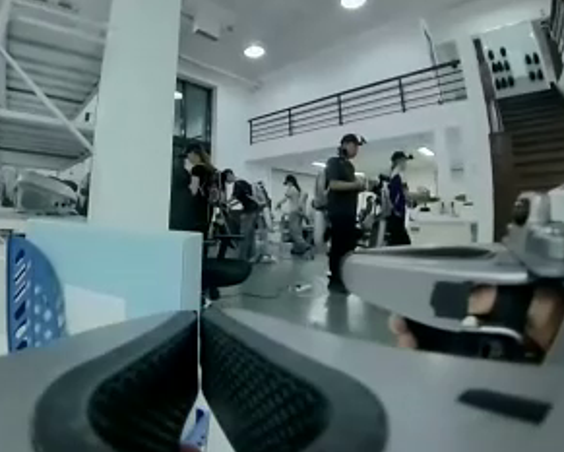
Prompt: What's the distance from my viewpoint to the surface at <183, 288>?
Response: About 249 mm.

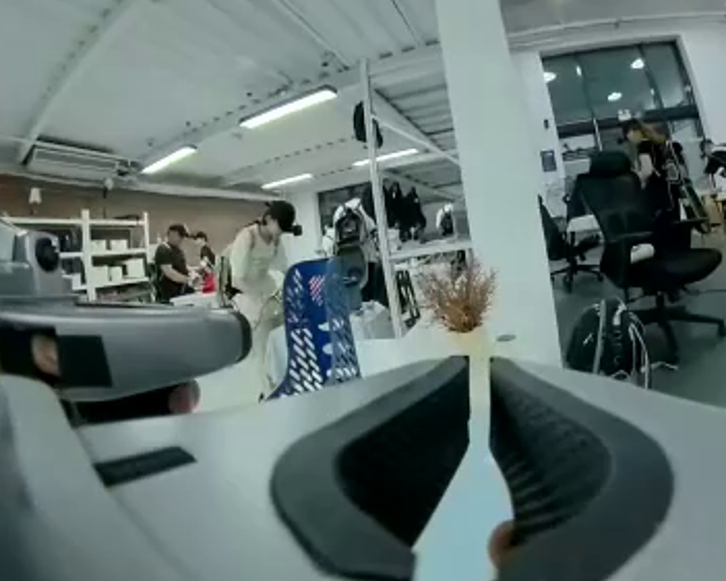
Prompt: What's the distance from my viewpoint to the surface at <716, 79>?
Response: About 2585 mm.

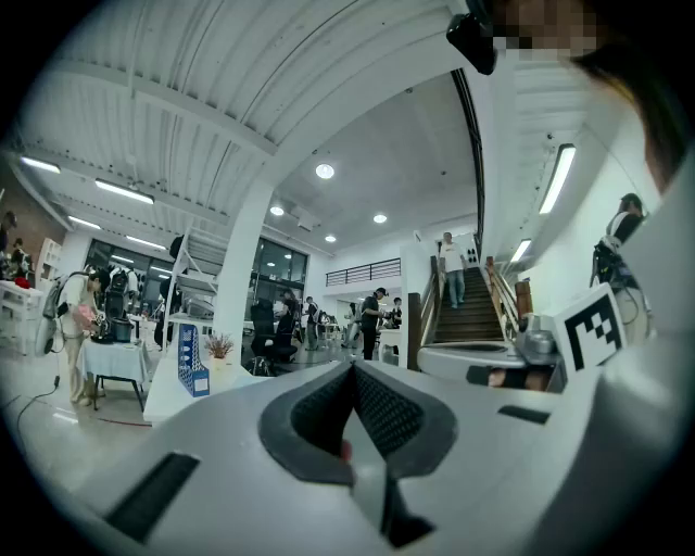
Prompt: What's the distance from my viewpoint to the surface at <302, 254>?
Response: About 8790 mm.

